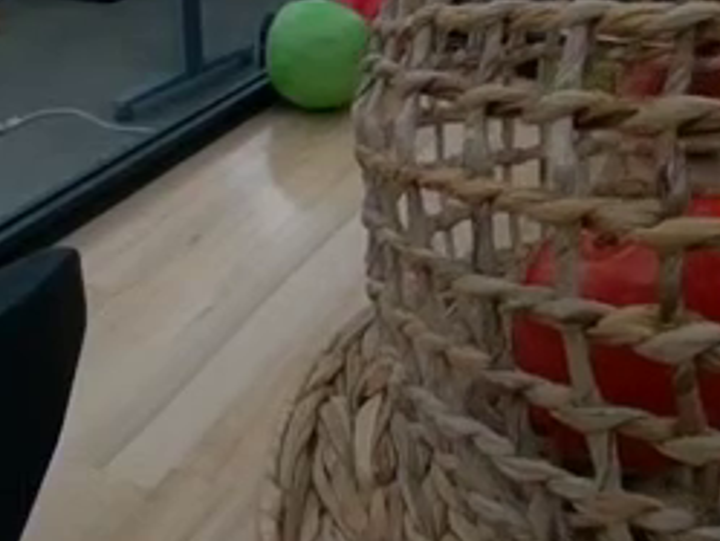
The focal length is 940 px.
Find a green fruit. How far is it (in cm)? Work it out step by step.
Pixel: (319, 30)
Edges: (296, 105), (331, 1)
Apparent size = sqrt((331 - 296)**2 + (105 - 1)**2) = 110 px
Actual size ~ 7.3 cm
Distance from the camera = focal length * actual size / apparent size = 940 * 7.3 / 110 = 62.4 cm
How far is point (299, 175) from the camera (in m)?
0.546
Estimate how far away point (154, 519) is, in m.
0.302
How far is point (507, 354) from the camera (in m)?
0.188
